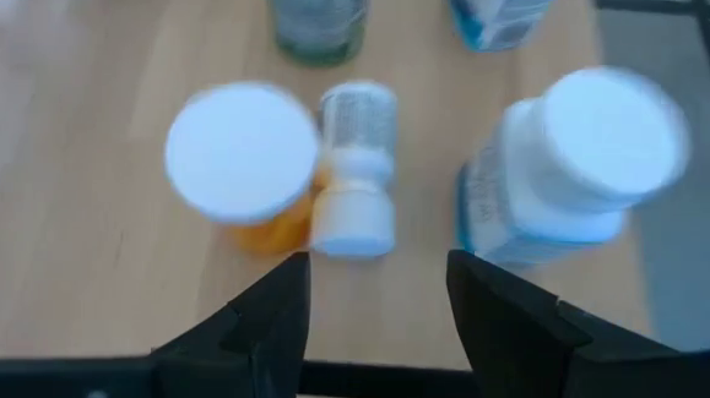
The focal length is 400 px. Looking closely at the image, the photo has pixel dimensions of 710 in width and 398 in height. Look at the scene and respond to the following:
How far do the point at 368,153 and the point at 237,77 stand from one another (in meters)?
0.268

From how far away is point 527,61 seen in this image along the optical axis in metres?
0.216

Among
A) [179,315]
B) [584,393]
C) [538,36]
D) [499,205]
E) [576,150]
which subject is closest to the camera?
[584,393]

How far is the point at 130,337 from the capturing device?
28.4 centimetres

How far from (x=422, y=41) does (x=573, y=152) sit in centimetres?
14.1

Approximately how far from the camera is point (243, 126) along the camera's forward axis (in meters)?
0.119

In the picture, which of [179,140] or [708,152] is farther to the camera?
[708,152]

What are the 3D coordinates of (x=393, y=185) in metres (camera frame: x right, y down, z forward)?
(0.017, -0.006, 0.184)

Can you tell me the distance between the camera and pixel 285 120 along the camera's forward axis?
120 mm

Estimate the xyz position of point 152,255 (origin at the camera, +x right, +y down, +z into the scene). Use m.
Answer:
(-0.161, 0.045, 0.308)

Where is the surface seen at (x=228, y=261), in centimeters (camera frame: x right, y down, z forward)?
(-10.1, 5.0, 31.0)

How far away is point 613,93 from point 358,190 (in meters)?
0.083

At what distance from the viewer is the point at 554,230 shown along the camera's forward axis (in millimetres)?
120

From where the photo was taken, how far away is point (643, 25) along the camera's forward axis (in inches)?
53.66

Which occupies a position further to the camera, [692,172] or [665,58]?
[665,58]

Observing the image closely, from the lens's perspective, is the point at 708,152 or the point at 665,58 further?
the point at 665,58

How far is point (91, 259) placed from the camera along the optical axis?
303 mm

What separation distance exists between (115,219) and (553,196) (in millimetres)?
324

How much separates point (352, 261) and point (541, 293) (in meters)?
0.098

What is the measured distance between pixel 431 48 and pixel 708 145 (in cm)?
139.7

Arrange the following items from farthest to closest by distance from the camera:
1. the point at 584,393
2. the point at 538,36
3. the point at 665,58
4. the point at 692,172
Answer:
the point at 665,58, the point at 692,172, the point at 538,36, the point at 584,393

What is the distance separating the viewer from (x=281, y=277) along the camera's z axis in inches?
3.38

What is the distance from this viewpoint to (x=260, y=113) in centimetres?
12.1
